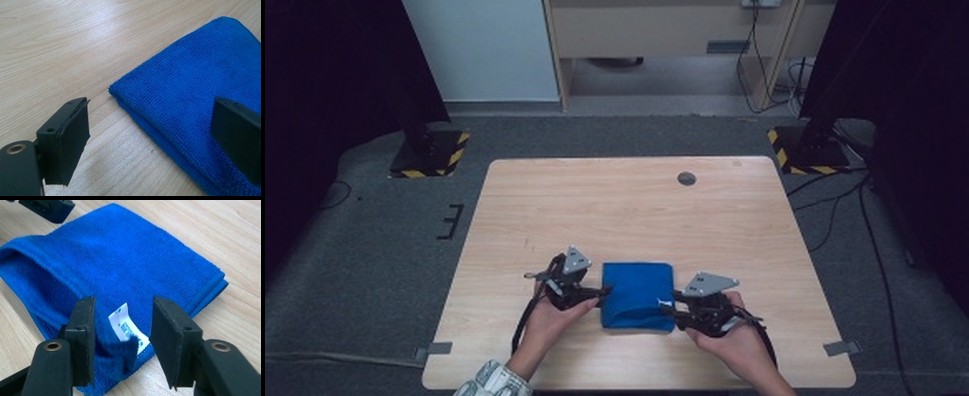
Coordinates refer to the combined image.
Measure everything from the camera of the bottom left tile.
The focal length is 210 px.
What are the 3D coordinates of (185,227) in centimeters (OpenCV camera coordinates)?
(6.0, -7.9, 23.9)

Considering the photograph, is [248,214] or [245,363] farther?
[248,214]

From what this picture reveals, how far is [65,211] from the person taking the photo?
14.5cm

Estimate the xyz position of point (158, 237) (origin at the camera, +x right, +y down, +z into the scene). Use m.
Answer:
(0.025, -0.056, 0.194)

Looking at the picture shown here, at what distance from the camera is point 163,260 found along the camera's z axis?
0.181 metres

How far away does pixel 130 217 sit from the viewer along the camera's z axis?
21.0 centimetres

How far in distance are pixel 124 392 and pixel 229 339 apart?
0.301 ft

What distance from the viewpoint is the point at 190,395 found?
145 millimetres

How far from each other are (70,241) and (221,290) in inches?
5.45

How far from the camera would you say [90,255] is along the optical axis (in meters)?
0.186

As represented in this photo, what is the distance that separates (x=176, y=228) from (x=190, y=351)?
0.192 meters

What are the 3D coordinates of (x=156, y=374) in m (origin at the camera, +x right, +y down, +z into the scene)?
(0.018, 0.055, 0.150)

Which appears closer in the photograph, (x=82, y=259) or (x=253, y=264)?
(x=82, y=259)

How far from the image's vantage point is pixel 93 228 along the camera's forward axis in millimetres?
201

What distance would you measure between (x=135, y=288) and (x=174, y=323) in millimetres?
96

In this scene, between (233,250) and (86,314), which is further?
(233,250)

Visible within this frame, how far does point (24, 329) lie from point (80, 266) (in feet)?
0.234

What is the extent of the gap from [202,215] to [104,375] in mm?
214

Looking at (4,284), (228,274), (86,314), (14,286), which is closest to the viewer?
(86,314)

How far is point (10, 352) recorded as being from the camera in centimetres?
14.9

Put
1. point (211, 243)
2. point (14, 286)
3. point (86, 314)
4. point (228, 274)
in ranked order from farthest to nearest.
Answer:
point (211, 243)
point (228, 274)
point (14, 286)
point (86, 314)

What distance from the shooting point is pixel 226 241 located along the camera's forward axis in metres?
0.231

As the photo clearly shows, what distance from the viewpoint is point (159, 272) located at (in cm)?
17.8
